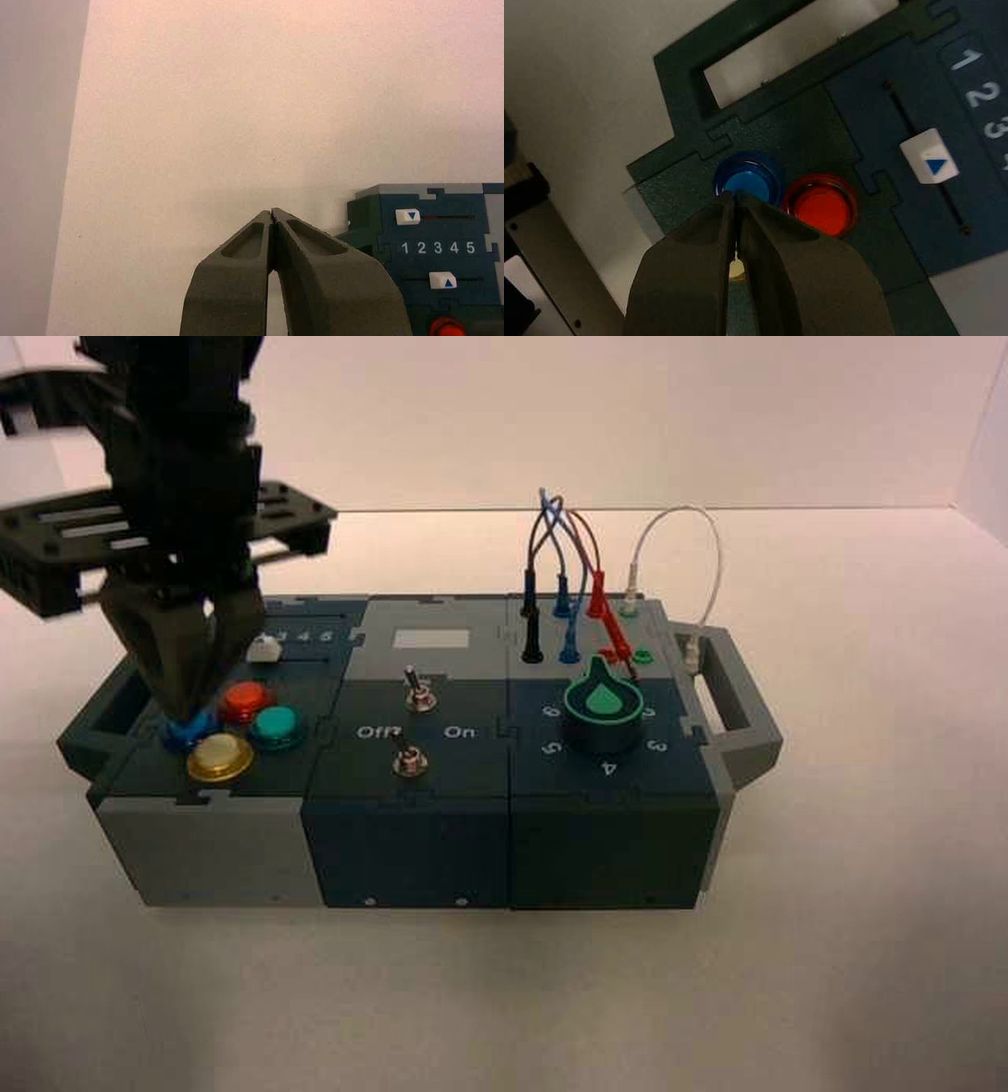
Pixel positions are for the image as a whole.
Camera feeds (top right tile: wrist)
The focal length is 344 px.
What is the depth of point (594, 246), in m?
0.286
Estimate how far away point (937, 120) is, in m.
0.138
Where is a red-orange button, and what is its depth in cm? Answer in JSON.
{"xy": [821, 202], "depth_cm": 14.7}
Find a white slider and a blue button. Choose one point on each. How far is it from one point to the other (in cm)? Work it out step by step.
White slider: at (929, 155), depth ≈ 12.8 cm
Blue button: at (748, 178), depth ≈ 15.1 cm
Offset across the image ≈ 6.8 cm
Depth offset = 15.1 - 12.8 = 2.3 cm
Total distance = sqrt(offset across the image^2 + depth offset^2) = sqrt(6.8^2 + 2.3^2) = 7.2 cm
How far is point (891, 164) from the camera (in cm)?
14.5
